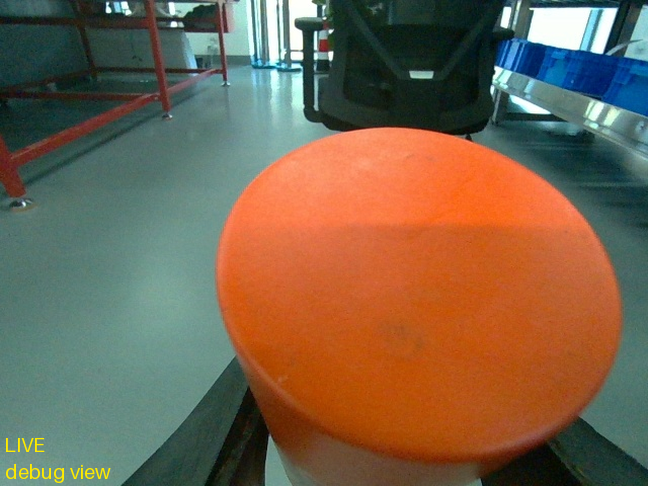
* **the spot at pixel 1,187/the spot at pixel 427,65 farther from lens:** The spot at pixel 1,187
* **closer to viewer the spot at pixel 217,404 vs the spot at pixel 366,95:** The spot at pixel 217,404
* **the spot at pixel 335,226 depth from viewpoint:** 7.1 centimetres
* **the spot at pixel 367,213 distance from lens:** 7.2 centimetres
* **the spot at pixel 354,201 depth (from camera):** 7.2 centimetres
